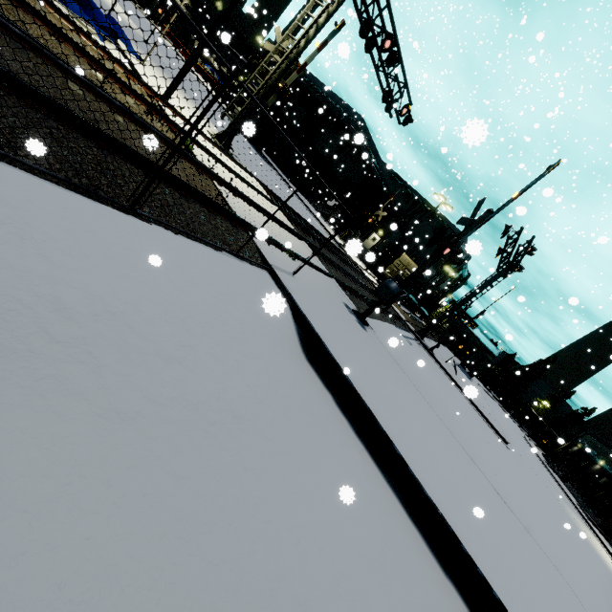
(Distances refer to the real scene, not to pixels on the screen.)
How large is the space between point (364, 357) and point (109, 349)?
5814 mm

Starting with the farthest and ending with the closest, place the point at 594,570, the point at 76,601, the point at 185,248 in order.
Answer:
1. the point at 594,570
2. the point at 185,248
3. the point at 76,601

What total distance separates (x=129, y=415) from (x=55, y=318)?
0.96 m

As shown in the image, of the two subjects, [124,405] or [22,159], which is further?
[22,159]

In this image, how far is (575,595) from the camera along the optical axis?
23.7 ft

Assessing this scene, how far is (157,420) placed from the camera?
8.57 ft

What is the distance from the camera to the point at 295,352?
5.79 m

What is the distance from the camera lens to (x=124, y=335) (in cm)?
277

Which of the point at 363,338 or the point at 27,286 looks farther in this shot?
the point at 363,338

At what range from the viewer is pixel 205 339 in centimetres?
352

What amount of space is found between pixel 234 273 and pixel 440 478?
5.26m

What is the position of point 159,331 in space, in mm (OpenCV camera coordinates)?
(-1479, 255, 3084)

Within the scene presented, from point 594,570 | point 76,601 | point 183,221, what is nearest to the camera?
point 76,601

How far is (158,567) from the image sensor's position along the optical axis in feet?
6.34

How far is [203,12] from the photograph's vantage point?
62.6 meters

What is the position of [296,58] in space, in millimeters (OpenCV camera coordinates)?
(-365, -9921, 12281)

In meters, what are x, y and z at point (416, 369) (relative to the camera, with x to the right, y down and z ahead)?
(5.10, 2.94, 14.13)

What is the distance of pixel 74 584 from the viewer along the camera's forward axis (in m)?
1.61

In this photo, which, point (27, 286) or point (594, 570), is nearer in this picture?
point (27, 286)

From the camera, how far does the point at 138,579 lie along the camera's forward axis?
1817 mm

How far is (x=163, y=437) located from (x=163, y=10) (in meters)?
26.8

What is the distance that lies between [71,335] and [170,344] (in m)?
0.85

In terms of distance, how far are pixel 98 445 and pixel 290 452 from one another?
2131 mm
